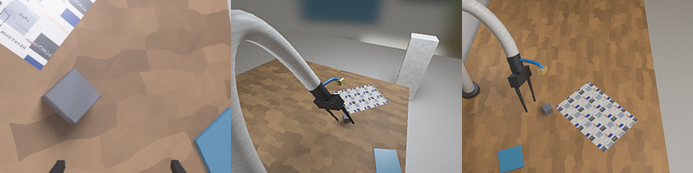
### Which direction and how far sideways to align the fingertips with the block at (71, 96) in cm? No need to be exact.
4 centimetres left.

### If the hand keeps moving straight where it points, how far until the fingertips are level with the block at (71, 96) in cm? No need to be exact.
3 centimetres.

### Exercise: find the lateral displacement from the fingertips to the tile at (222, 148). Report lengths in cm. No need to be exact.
16 centimetres right.

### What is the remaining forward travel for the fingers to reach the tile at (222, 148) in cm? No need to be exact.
13 centimetres.

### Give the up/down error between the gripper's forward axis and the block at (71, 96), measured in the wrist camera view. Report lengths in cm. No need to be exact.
5 centimetres up.

